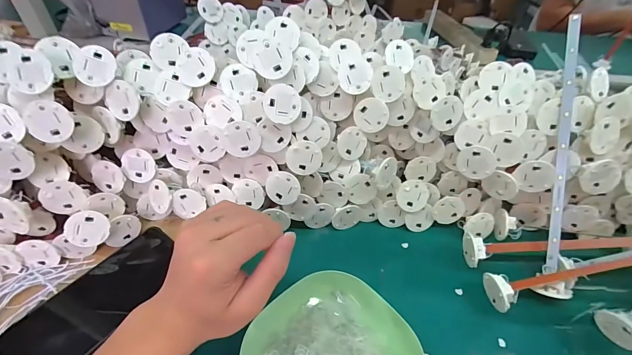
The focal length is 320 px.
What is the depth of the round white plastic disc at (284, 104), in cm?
32.2
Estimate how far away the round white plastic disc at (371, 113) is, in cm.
36.4
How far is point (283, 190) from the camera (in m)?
0.358
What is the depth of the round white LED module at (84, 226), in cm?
33.2
